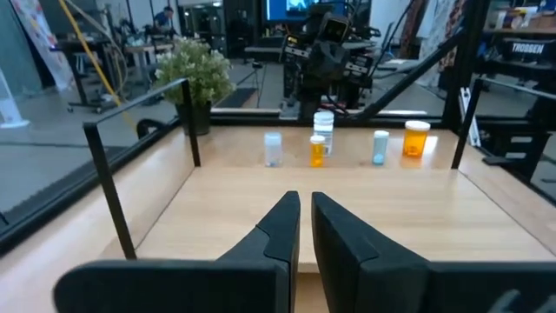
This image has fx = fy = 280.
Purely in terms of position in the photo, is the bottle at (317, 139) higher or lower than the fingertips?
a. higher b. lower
a. higher
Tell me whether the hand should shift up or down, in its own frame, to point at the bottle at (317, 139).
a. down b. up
a. down
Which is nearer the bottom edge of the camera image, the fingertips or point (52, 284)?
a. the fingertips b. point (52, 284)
b. point (52, 284)
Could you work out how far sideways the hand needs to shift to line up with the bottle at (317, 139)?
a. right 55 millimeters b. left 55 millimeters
a. right 55 millimeters
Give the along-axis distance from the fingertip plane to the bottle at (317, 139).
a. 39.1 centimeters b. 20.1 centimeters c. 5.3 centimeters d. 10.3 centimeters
a. 39.1 centimeters
